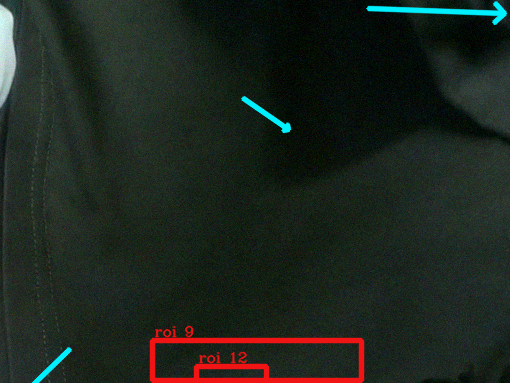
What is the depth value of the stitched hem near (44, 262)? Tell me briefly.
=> It's roughly 13.1 inches from the lens.
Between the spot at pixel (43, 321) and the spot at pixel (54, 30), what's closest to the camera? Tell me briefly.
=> The spot at pixel (43, 321) is in front.
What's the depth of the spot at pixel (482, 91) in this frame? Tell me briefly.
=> Roughly 15.0 inches.
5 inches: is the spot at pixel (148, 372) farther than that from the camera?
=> Yes.
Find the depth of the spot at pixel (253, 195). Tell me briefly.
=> The spot at pixel (253, 195) sits about 14.0 inches away.
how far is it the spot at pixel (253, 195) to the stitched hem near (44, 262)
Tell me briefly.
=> Straight line: 3.8 inches.
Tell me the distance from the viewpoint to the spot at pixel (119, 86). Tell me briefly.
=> 14.9 inches from the camera.
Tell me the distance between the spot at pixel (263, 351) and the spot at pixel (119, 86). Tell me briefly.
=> It comes to 5.7 inches.
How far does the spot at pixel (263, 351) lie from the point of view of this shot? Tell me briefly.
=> I'd say 12.7 inches.
